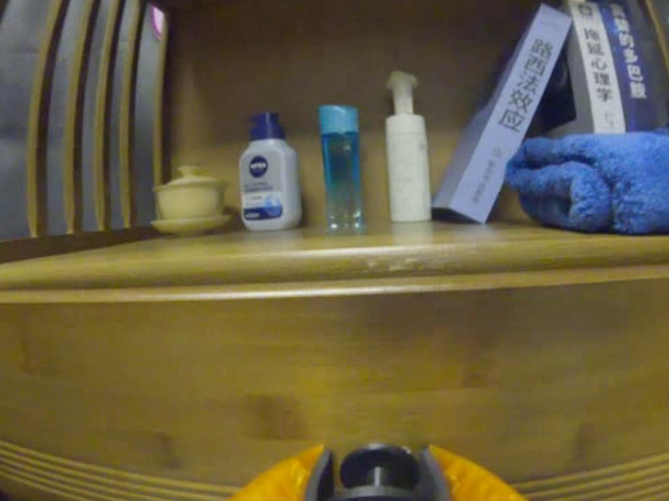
**Question:** Which is farther away in this picture, the countertop at (x=369, y=253) or the slim blue bottle at (x=342, y=166)?
**Answer:** The slim blue bottle.

**Question:** The countertop at (x=369, y=253) is how far from the slim blue bottle at (x=342, y=166)?
**Answer:** Approximately 31.1 cm.

**Question:** Checking: how far is the small lidded cup at (x=190, y=199) from my camera right now?
**Answer:** Approximately 45.1 cm.

**Question:** Estimate the real-world distance between the white pump bottle at (x=406, y=149) and the spot at (x=626, y=481).
**Answer:** Approximately 40.3 cm.

**Question:** Quick one: depth of the white-and-blue bottle at (x=267, y=176)?
**Answer:** Approximately 44.8 cm.

